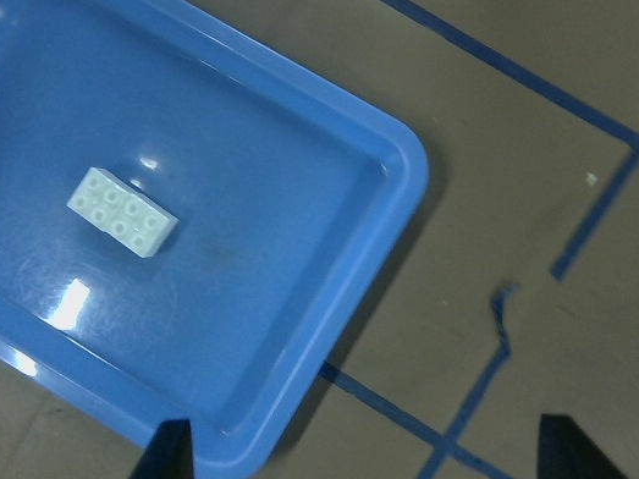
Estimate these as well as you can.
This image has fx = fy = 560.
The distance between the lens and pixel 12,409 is 41.3 cm.
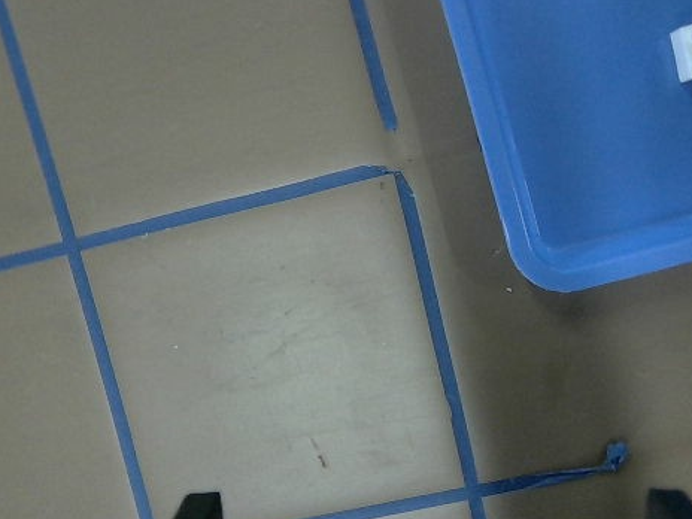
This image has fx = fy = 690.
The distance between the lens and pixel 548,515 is 49.2 cm.
